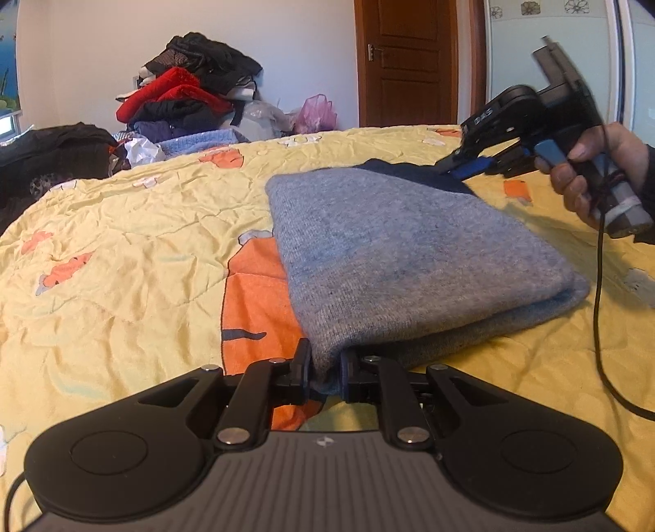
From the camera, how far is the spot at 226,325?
190 millimeters

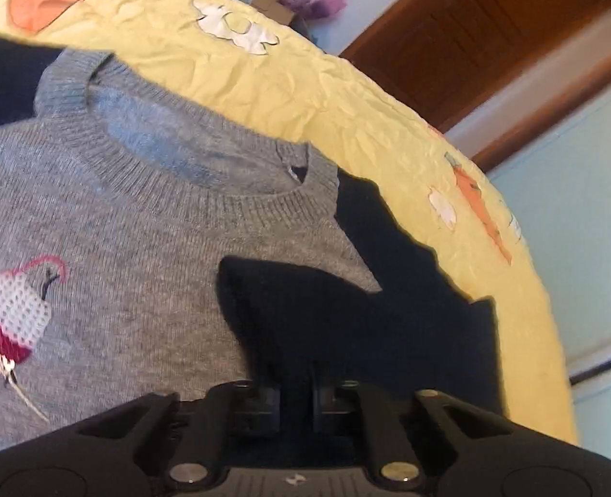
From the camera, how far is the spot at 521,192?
1061 millimeters

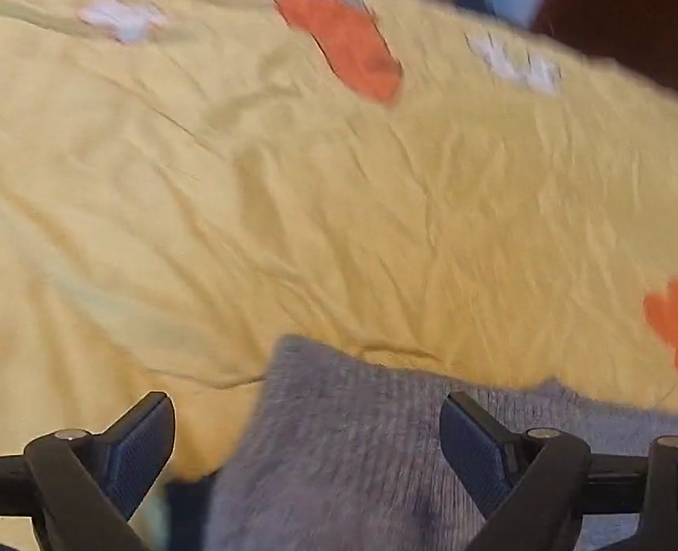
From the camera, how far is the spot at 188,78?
316 millimeters

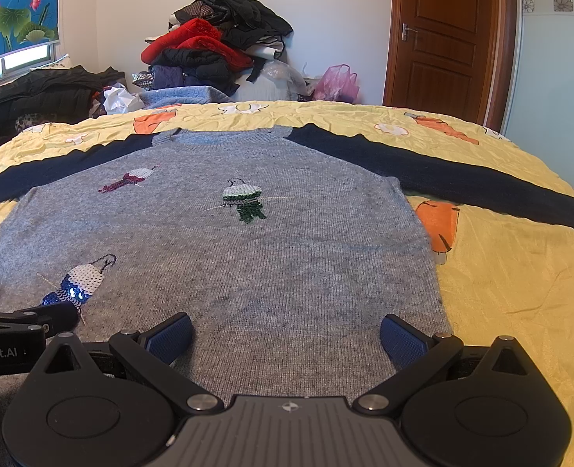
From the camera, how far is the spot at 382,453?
39 millimeters

